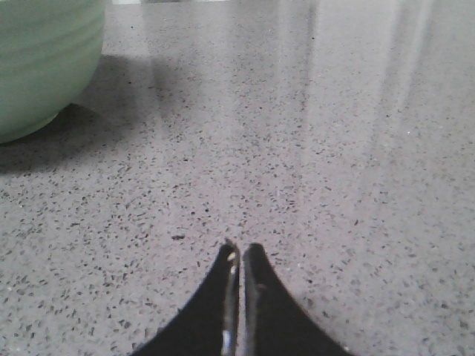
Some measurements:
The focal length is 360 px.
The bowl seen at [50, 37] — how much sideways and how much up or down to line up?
left: 0.101 metres / up: 0.069 metres
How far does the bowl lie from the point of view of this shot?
0.196 metres
